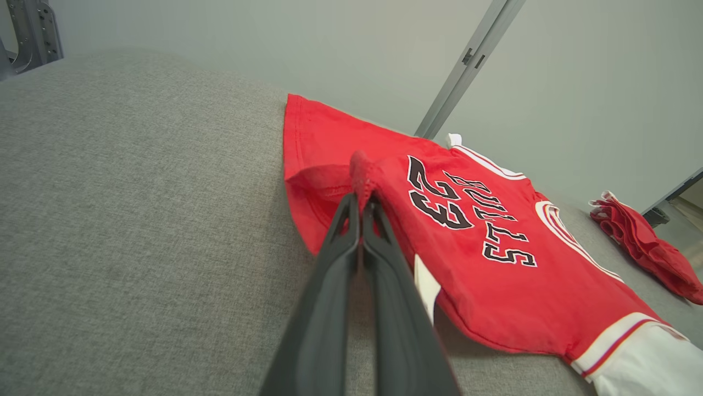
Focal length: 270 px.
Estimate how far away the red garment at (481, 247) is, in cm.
23.9
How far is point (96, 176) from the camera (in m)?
0.170
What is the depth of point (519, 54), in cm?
63.1
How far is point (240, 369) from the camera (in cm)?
13.0
